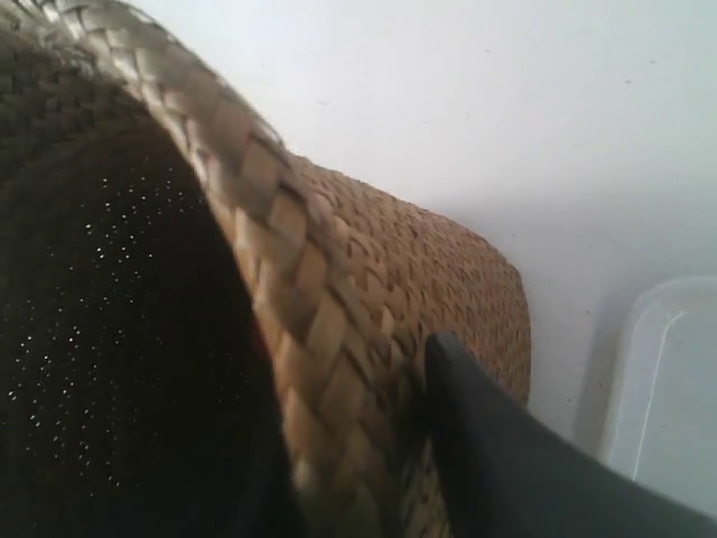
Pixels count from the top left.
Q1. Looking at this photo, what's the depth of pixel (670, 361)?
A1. 0.246 m

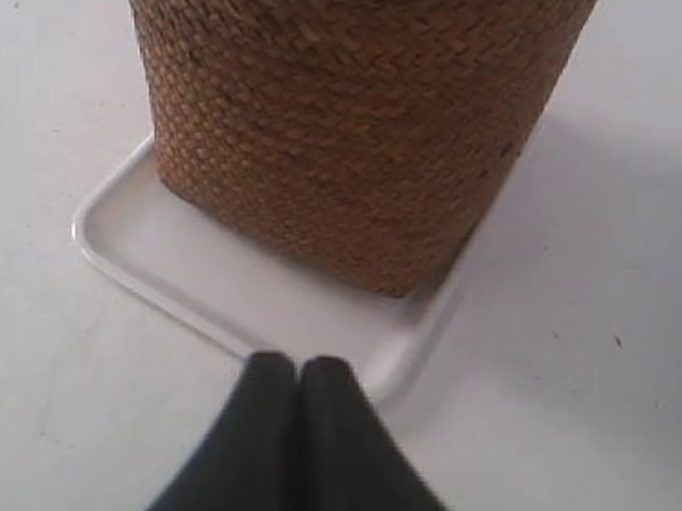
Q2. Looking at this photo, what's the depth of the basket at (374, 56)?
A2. 0.332 m

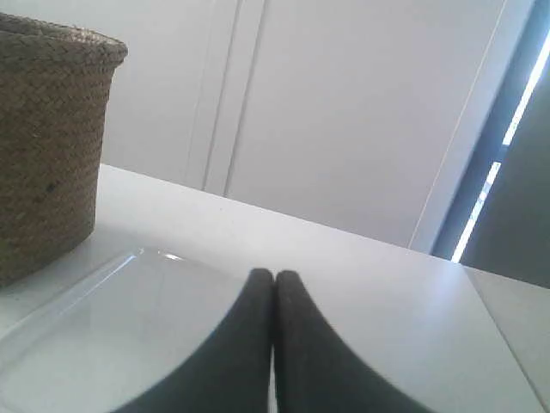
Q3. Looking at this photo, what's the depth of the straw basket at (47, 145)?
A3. 0.395 m

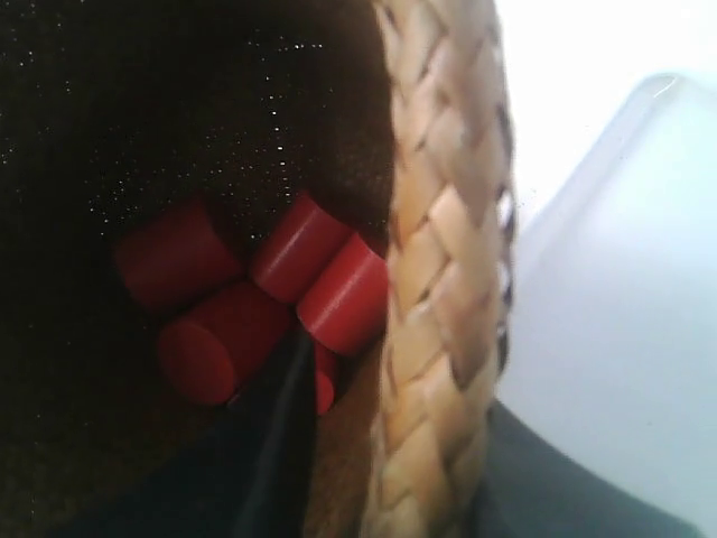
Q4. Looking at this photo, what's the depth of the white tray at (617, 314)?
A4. 0.321 m

